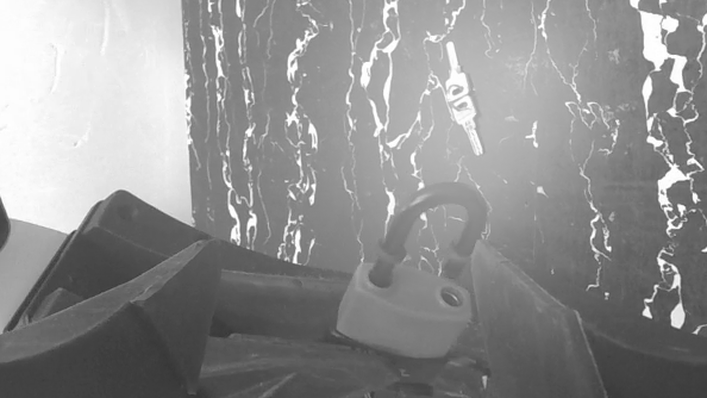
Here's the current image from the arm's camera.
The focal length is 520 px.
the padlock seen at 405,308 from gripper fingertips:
0.035 metres
